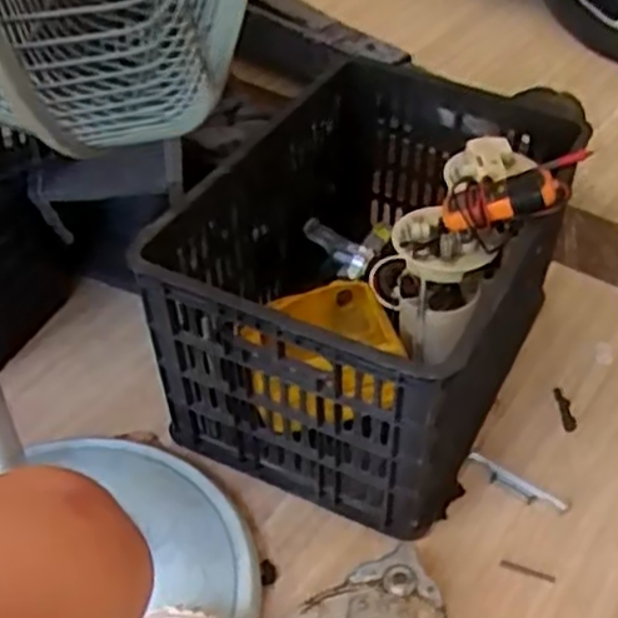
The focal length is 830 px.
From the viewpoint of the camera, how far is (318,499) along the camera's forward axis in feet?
2.883

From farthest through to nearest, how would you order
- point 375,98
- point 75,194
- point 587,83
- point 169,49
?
point 587,83
point 375,98
point 75,194
point 169,49

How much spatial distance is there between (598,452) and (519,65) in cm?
87.8

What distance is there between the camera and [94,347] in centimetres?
105.5

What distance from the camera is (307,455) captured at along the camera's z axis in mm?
847

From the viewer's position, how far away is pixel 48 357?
3.448 feet

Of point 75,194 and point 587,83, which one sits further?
point 587,83

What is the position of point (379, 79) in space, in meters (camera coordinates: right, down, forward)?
(0.088, -0.277, 1.026)

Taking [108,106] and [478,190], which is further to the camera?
[478,190]

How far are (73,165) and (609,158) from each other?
864 millimetres

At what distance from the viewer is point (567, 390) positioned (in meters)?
0.989

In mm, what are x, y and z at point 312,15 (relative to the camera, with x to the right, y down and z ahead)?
(9, -470, 1380)

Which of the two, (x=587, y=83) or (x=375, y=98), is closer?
(x=375, y=98)

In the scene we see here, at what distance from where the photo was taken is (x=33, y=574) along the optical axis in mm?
316

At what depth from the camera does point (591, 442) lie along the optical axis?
3.080 feet

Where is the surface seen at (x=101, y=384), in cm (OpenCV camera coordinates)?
(-24.7, 9.4, 102.4)

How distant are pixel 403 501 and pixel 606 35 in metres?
1.149

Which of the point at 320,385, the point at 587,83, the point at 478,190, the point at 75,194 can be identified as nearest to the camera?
the point at 320,385

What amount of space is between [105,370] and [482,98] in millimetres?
564

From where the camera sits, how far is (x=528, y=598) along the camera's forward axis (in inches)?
31.38

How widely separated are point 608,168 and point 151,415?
32.72 inches

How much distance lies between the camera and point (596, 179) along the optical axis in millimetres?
1304

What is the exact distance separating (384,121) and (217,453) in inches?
18.72
